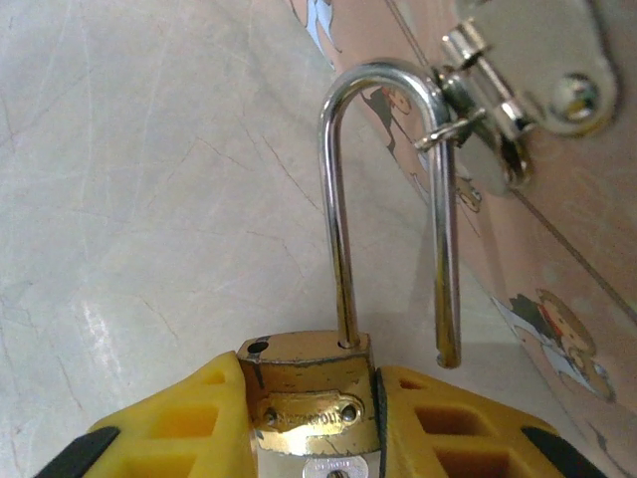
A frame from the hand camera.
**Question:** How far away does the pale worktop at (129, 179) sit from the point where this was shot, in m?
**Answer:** 0.122m

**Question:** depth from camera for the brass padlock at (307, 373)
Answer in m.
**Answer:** 0.084m

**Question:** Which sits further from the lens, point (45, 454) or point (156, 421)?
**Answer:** point (45, 454)

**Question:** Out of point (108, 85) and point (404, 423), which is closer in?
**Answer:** point (404, 423)

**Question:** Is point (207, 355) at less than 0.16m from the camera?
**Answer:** yes

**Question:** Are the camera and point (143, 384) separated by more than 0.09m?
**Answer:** yes

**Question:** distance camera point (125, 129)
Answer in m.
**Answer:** 0.124m

